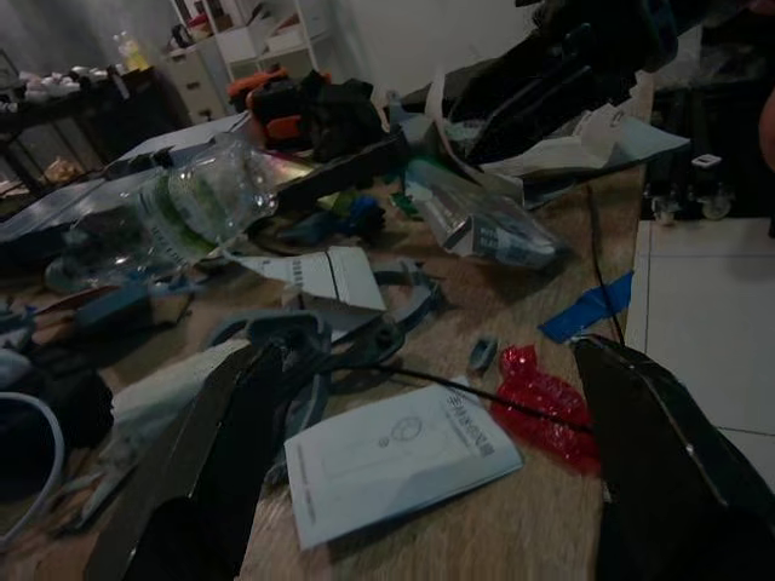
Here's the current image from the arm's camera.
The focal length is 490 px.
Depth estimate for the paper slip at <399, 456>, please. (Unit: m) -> 0.197
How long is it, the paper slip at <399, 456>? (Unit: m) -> 0.088
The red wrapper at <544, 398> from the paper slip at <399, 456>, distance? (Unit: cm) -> 6.6
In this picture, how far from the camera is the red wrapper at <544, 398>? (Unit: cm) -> 20.8
